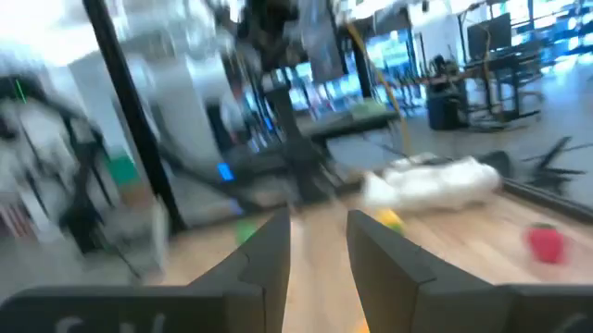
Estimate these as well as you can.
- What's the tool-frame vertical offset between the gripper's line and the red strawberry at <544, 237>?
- Down 155 millimetres
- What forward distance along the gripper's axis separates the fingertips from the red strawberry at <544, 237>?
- 218 millimetres
